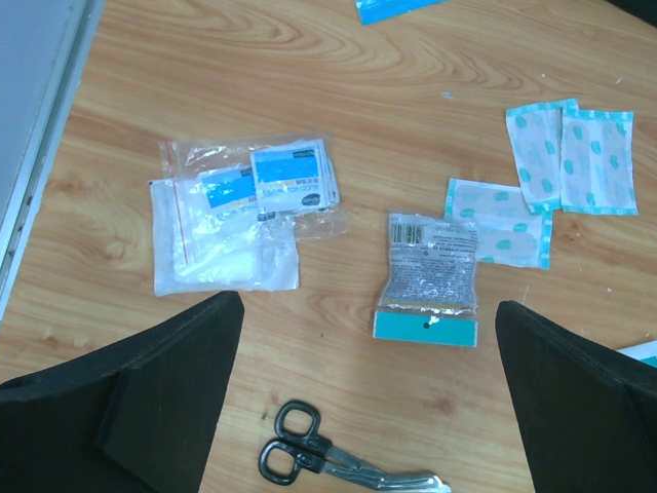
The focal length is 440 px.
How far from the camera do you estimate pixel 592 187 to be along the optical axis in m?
0.338

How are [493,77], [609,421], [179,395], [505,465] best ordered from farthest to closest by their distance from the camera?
[493,77]
[505,465]
[179,395]
[609,421]

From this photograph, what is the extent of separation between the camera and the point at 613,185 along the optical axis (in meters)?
0.336

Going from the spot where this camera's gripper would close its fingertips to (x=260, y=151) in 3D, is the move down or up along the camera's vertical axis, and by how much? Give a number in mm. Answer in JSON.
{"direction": "up", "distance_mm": 91}

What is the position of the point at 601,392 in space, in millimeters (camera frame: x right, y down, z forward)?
(50, 27, 77)

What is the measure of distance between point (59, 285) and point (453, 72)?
352 mm

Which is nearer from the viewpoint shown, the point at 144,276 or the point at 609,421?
the point at 609,421

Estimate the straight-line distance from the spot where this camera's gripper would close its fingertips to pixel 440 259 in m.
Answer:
0.195

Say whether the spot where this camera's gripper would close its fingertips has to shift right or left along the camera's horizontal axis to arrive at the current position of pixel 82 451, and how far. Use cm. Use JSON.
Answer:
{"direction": "left", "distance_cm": 5.1}

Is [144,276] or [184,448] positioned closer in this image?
[184,448]

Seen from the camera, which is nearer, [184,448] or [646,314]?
[184,448]

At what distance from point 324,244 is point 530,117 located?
0.196m

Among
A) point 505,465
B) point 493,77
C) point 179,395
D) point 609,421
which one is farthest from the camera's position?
point 493,77

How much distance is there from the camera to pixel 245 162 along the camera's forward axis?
336mm

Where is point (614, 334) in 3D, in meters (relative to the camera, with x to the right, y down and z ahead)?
(0.229, 0.070, 0.332)

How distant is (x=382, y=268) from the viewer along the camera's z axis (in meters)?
0.346

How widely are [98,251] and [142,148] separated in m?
0.087

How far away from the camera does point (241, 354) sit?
34.6cm

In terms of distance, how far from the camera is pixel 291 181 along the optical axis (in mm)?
333

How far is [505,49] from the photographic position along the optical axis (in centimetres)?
35.4

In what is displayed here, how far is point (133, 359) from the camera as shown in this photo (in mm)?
91

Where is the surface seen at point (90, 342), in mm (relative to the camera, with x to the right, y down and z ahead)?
(-180, 73, 352)

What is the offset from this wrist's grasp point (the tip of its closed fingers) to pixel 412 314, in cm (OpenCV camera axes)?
(5.1, 3.2, 18.6)

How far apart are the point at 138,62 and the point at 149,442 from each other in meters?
0.352

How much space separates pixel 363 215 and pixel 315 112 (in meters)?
0.091

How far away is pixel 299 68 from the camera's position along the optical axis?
361 millimetres

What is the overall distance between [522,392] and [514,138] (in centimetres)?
28.1
